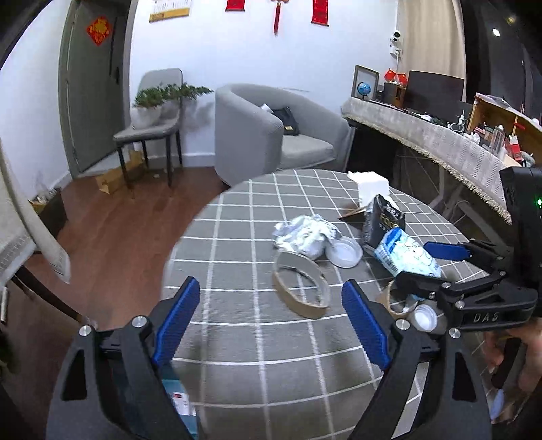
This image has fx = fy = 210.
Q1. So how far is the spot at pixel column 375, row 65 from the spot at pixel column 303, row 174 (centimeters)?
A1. 172.4

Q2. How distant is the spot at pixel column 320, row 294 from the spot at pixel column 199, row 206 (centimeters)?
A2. 109.6

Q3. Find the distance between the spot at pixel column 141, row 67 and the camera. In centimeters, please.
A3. 100.5

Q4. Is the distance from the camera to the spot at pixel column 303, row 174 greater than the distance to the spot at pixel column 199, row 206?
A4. no

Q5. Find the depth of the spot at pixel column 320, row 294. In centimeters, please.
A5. 17.0

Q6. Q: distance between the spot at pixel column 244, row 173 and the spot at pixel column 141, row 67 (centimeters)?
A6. 125.7

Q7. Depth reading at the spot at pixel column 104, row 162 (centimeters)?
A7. 163.3

